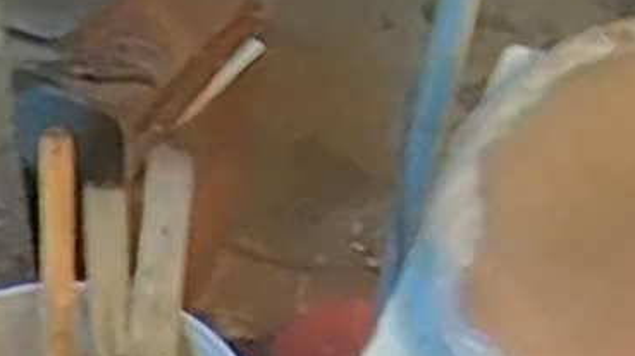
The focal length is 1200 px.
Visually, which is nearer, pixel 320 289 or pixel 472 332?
pixel 472 332

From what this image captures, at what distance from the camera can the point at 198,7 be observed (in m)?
1.451

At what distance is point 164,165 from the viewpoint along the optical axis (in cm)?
85.9

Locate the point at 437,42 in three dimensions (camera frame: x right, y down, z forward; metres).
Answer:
(0.125, -0.141, 1.273)

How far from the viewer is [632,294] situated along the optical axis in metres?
1.119

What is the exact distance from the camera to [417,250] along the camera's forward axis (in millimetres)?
936

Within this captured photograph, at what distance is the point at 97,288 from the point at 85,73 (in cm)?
37.9

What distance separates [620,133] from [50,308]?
558 millimetres

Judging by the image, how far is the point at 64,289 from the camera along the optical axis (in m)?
0.883

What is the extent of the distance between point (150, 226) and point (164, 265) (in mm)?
31

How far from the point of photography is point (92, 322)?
2.943 feet

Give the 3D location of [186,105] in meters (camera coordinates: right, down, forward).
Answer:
(-0.158, -0.087, 1.446)

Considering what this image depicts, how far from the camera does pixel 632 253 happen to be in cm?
112.4

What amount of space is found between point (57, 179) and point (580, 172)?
1.741ft

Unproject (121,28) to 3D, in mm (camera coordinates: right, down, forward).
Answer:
(-215, -164, 1318)

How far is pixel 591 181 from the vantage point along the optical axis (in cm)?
116.3

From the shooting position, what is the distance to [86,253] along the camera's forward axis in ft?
2.941

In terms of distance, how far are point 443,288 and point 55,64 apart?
1.712ft

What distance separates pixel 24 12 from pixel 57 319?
75.1cm
